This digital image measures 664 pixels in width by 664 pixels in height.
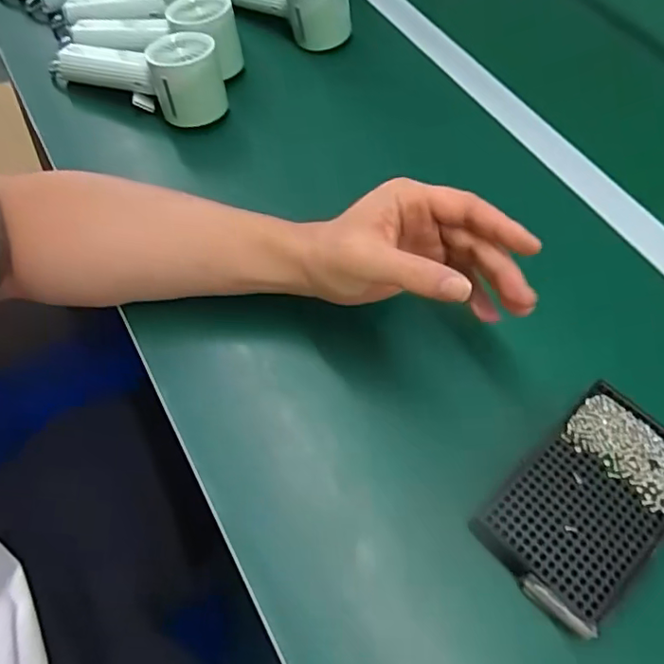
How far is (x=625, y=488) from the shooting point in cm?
36.5

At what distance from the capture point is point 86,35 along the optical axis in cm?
58.7

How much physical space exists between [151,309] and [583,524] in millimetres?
344

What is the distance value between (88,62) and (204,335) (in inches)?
12.74

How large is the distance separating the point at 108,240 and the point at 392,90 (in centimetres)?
38.8

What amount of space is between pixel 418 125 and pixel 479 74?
83 millimetres

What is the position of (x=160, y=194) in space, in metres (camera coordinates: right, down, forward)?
(-0.123, -0.099, 0.413)

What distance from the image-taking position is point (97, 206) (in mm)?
406

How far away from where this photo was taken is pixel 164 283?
419 millimetres

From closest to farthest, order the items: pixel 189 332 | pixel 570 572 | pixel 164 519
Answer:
pixel 570 572 → pixel 189 332 → pixel 164 519

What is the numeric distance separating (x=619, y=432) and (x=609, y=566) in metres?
0.09

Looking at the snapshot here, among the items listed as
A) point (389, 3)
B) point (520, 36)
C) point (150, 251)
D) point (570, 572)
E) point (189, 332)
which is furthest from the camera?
point (520, 36)

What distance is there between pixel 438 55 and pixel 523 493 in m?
0.50

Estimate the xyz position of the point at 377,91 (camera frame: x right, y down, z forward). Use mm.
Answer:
(51, -272, 651)

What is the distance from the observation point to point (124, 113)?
56.3 centimetres

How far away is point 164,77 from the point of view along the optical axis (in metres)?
0.51

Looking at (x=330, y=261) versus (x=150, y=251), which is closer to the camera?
(x=330, y=261)

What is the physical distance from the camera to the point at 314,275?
372 mm

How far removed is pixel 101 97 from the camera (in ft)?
1.85

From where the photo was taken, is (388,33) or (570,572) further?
(388,33)

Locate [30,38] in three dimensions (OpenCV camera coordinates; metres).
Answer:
(-0.349, -0.340, 0.666)

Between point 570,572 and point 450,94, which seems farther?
point 450,94

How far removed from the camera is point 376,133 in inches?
26.61
